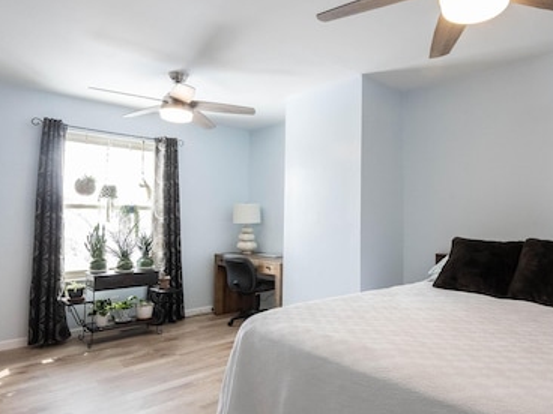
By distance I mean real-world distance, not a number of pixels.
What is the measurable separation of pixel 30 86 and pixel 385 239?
3669 millimetres

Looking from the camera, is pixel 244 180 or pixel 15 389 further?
pixel 244 180

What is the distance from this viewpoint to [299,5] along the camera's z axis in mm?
2295

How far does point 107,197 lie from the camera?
14.9 feet

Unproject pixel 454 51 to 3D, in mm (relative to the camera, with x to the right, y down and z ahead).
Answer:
(1319, -1146, 2736)

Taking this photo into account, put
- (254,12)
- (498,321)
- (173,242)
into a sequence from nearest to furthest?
(498,321), (254,12), (173,242)

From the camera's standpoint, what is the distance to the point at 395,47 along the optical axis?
2.76 meters

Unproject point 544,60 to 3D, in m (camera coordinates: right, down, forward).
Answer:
(2.03, -1.11, 2.72)

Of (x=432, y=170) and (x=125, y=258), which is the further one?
(x=125, y=258)

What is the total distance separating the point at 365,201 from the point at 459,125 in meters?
1.05

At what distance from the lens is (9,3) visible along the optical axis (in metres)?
2.52

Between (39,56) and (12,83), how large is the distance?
3.16 feet

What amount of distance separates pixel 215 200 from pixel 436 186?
9.63 feet

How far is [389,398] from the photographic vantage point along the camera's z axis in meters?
1.20

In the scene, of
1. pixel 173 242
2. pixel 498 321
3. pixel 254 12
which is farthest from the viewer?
pixel 173 242

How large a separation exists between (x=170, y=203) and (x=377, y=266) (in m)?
2.60

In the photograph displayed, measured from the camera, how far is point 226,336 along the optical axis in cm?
413

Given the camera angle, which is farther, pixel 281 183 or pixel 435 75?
pixel 281 183

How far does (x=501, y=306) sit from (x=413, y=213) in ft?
5.14

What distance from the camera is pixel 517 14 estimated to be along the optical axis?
2.19m

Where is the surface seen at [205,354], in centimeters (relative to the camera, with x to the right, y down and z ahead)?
(-61, 132, 362)

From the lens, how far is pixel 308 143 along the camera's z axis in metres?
3.90

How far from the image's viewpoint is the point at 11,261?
13.4 feet
